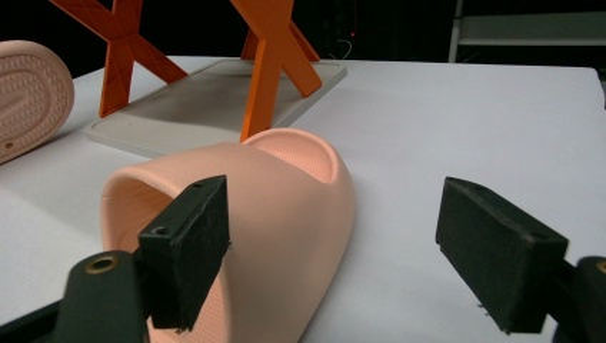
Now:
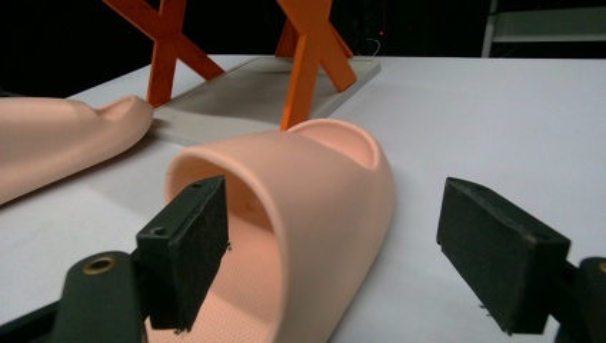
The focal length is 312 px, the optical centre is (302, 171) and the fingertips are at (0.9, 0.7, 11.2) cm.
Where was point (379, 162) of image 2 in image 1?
[338, 174]
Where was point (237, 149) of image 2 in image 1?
[179, 168]
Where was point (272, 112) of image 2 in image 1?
[235, 118]
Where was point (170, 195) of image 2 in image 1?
[107, 215]
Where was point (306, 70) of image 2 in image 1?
[267, 76]
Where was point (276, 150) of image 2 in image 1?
[224, 168]
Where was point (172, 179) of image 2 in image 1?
[108, 201]
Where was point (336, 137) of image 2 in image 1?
[295, 149]
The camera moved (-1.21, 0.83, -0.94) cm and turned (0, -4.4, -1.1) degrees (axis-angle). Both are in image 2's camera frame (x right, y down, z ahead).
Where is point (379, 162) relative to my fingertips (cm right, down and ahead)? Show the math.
Same point in image 1: (338, 174)
Lens distortion: small
Without the rotation = (338, 174) rotated by (0, 4.4, 1.1) degrees = (362, 175)
Shift in x = 362 - 379 = -17 px
Pixels from centre = 362 - 302 = 60 px
Depth = (focal length · move right - pixels from centre · move ahead) / shift = (312 · (-1.21) - 60 · (-0.94)) / (-17) = (-377.52 - (-56.4)) / (-17) = -321.12 / (-17) = 18.9 cm
Right of the camera = (x - centre x) · depth / focal length = (379 - 302) · 18.9 / 312 = 4.7 cm
Down from the camera = (y - centre y) · depth / focal length = (162 - 171) · 18.9 / 312 = -0.5 cm
Offset = (right, down, depth) - fingertips = (4.7, -0.5, 18.9) - (0.9, 0.7, 11.2) = (3.8, -1.2, 7.7) cm
Between the fingers? no
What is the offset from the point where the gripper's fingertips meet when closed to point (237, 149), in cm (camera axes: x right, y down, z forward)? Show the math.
Same point in image 1: (179, 168)
Lens distortion: small
Without the rotation = (179, 168) rotated by (0, 4.4, 1.1) degrees = (206, 166)
Shift in x = 206 - 237 = -31 px
Pixels from centre = 206 - 302 = -96 px
Depth = (focal length · move right - pixels from centre · move ahead) / shift = (312 · (-1.21) - (-96) · (-0.94)) / (-31) = (-377.52 - 90.24) / (-31) = -467.76 / (-31) = 15.1 cm
Right of the camera = (x - centre x) · depth / focal length = (237 - 302) · 15.1 / 312 = -3.1 cm
Down from the camera = (y - centre y) · depth / focal length = (149 - 171) · 15.1 / 312 = -1.1 cm
Offset = (right, down, depth) - fingertips = (-3.1, -1.1, 15.1) - (0.9, 0.7, 11.2) = (-4.0, -1.8, 3.9) cm
Between the fingers? no
